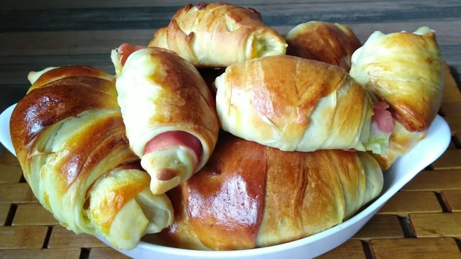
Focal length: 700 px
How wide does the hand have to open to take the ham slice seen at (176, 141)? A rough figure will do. 0.03 meters
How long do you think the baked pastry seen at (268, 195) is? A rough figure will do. 0.12 meters
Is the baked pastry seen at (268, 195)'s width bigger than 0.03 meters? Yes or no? Yes
